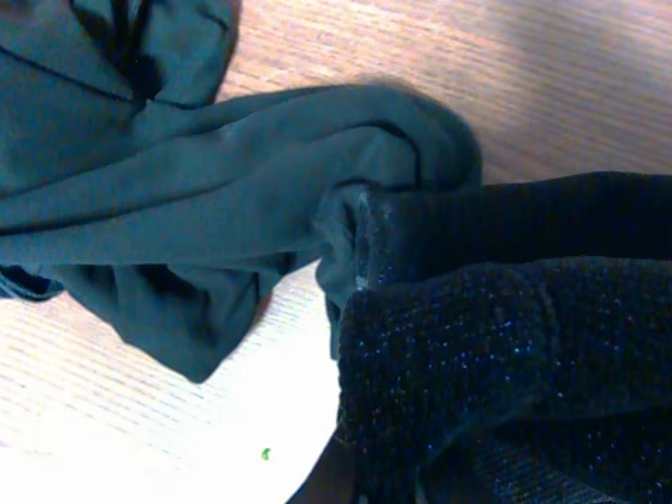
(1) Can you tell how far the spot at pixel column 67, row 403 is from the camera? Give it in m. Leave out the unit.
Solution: 0.295
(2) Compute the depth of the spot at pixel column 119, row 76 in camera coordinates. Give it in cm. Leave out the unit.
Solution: 26.0
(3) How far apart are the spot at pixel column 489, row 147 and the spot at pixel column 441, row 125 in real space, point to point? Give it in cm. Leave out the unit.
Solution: 3.3
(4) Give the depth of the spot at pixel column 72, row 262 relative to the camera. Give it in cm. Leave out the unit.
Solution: 22.8
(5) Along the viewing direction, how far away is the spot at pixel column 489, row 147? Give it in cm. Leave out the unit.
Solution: 26.4
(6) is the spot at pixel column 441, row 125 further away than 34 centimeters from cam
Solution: no
